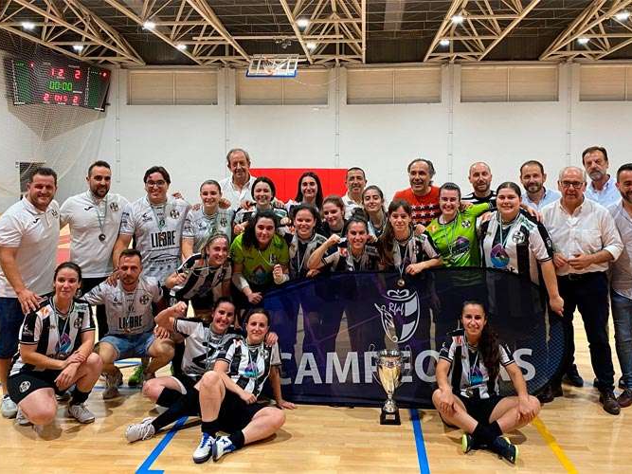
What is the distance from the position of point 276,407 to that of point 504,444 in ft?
5.74

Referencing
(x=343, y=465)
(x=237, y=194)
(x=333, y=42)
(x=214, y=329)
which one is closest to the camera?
(x=343, y=465)

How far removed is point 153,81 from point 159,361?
21956 millimetres

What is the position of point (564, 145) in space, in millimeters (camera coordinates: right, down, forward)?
(9982, -3676, 22971)

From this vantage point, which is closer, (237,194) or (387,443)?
(387,443)

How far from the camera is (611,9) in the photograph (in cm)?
1628

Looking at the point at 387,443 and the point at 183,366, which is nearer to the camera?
the point at 387,443

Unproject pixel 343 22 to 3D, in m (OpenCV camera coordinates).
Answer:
(0.86, -6.68, 17.88)

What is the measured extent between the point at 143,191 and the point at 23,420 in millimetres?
21466

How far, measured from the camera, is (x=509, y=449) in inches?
145

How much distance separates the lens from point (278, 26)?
21196 millimetres

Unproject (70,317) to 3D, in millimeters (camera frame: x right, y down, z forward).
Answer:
(-1873, 611, 4421)

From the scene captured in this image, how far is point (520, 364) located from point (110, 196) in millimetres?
3819

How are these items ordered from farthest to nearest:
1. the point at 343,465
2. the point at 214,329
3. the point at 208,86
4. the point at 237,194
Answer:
the point at 208,86 > the point at 237,194 > the point at 214,329 > the point at 343,465

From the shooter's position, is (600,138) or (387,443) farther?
(600,138)

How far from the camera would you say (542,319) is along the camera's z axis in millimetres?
4566

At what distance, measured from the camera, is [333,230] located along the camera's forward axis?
5096mm

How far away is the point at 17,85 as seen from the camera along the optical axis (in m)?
21.2

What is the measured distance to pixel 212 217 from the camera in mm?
5407

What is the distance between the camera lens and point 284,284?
4782mm

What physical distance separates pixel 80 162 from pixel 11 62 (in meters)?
4.57

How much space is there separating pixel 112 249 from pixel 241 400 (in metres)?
1.94

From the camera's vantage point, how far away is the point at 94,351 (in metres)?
4.68
